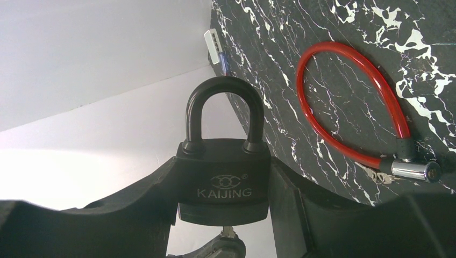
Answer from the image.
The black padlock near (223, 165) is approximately 2.1 in in width.
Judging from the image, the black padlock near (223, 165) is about 3.4 in long.
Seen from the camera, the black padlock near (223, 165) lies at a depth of 5.1 in.
